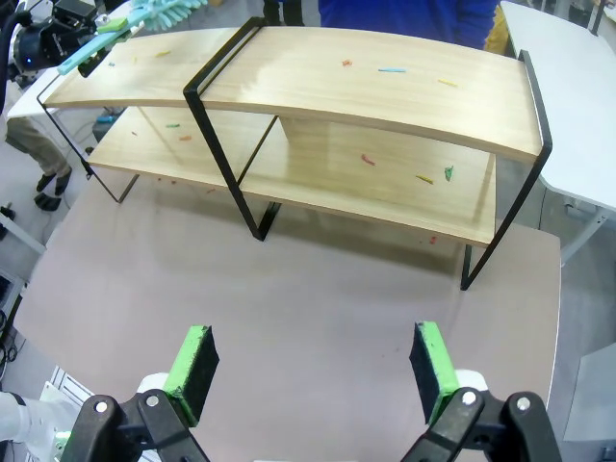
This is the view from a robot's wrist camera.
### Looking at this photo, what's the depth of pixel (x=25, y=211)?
It's 184.4 cm away.

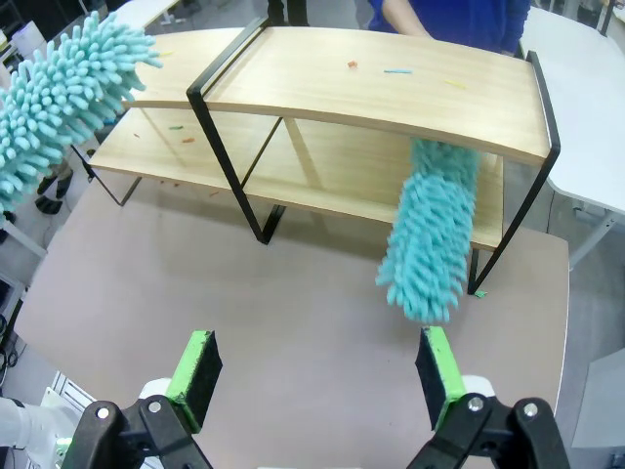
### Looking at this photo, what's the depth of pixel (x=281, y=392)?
It's 54.3 cm away.

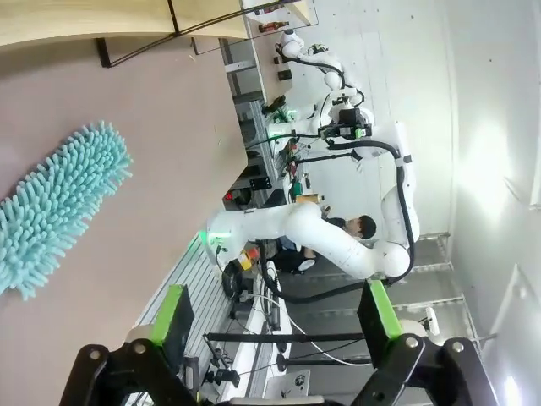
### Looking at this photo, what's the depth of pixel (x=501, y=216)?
It's 224.5 cm away.

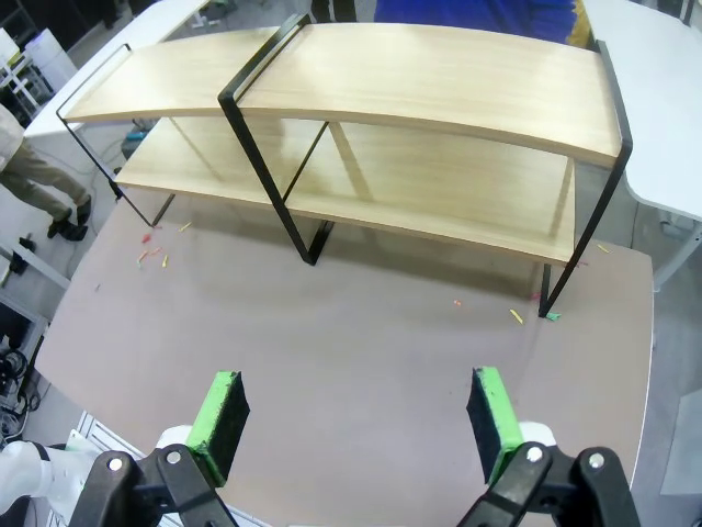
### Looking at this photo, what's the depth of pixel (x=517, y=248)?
It's 46.1 cm away.

